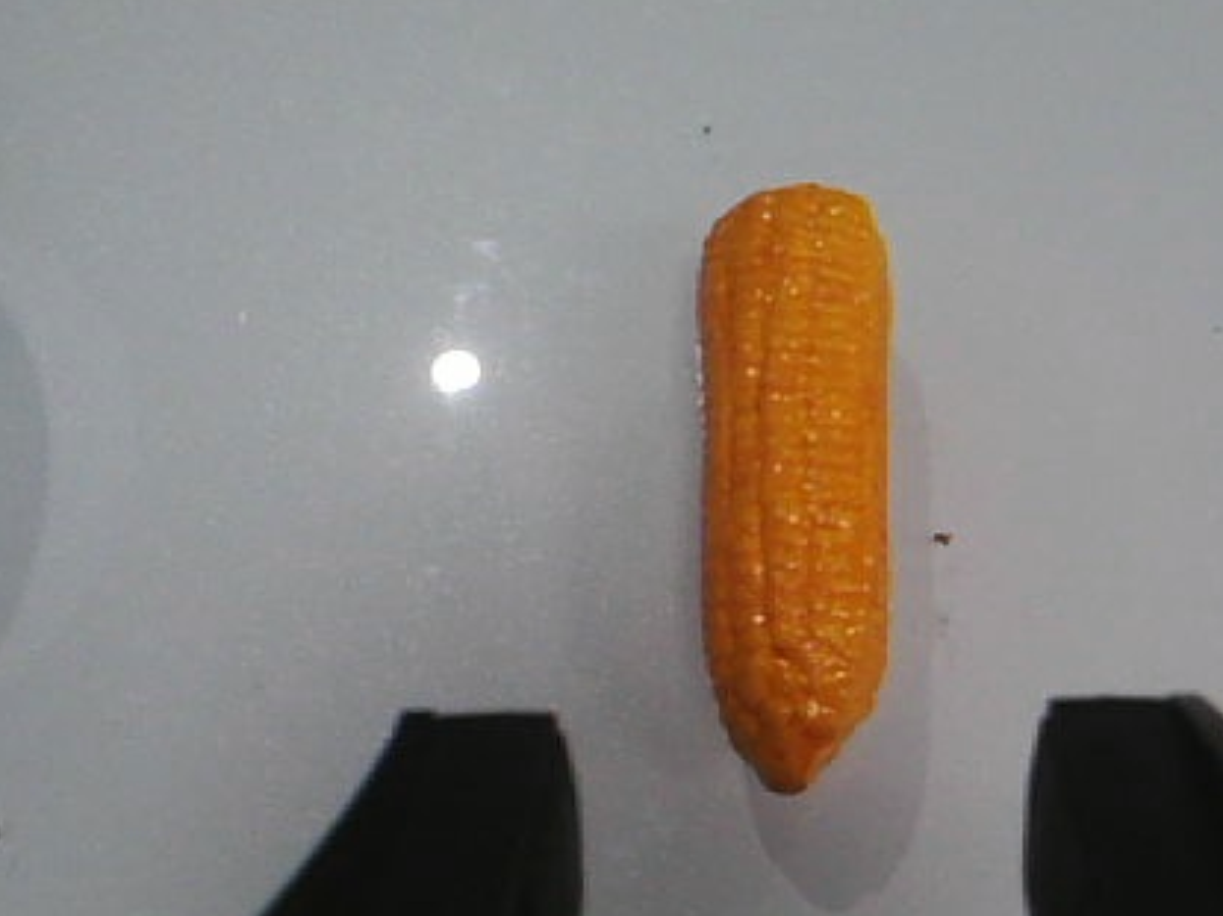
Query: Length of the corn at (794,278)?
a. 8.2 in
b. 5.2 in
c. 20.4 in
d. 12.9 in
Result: b
